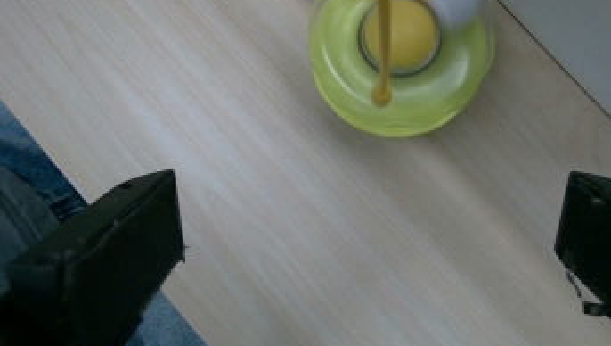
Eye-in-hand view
* **further back: point (387, 47) or point (301, 172):** point (301, 172)
* **point (588, 72) ↔ the thin yellow stick @ (382, 25) distance:** 0.115 m
* **the thin yellow stick @ (382, 25) camera range:** 0.163 m
